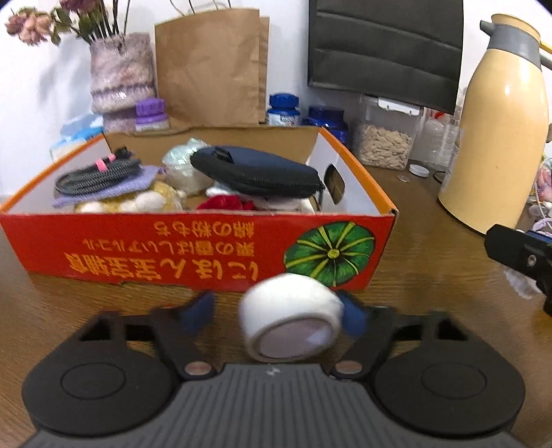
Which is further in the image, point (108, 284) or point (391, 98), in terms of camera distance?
point (391, 98)

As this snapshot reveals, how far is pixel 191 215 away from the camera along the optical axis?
13.6 centimetres

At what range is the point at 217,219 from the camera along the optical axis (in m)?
0.139

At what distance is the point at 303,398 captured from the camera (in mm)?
48

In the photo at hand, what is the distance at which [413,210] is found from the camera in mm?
302

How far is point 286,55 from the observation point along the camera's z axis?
40.9cm

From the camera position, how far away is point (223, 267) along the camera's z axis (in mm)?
162

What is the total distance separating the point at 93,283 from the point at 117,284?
0.025m

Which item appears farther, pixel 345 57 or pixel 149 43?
pixel 149 43

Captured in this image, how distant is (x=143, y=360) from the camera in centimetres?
5.6

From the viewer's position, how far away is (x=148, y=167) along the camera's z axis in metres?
0.228

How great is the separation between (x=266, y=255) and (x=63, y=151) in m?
0.486

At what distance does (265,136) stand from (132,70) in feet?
0.932

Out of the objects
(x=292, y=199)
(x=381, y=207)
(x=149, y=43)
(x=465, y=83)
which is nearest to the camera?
(x=381, y=207)

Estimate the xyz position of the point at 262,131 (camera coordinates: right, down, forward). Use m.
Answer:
(-0.016, -0.131, 0.326)

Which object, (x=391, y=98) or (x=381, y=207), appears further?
(x=391, y=98)

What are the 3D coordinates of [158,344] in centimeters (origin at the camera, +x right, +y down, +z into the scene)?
(-3.7, 3.7, 7.1)

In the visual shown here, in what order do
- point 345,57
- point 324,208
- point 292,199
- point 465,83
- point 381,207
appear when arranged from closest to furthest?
point 381,207 < point 292,199 < point 324,208 < point 345,57 < point 465,83

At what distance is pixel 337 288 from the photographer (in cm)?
18.0

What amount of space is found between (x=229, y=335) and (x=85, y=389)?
117mm

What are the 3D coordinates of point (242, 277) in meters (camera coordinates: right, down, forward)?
(-0.021, 0.031, 0.168)

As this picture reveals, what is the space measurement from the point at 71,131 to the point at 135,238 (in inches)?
17.21
